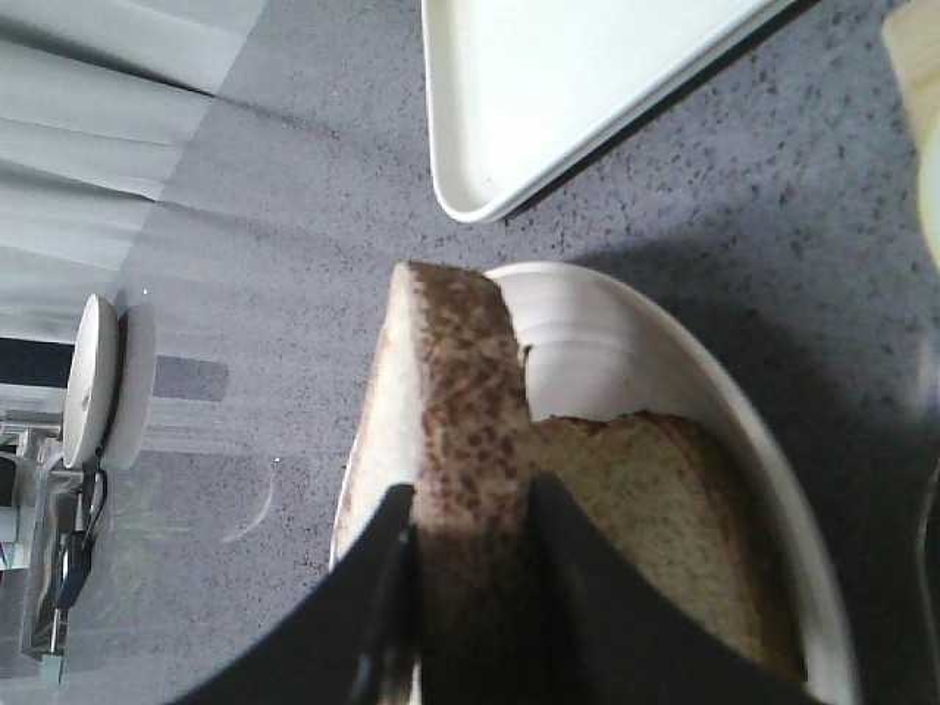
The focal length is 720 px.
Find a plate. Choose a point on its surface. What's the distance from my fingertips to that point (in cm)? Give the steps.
Where the fingertips would meet: at (484, 534), depth ≈ 11.7 cm
Plate: at (93, 411), depth ≈ 81.9 cm
Forward = object depth - fingertip depth = 81.9 - 11.7 = 70.2 cm
Right of the fingertips ≈ -42.1 cm
Down from the fingertips ≈ 5.4 cm
Total distance = √(forward² + right² + down²) = √(70.2² + (-42.1)² + 5.4²) = 82.0 cm
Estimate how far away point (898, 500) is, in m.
0.14
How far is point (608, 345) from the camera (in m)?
0.18
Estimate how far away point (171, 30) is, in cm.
59.4
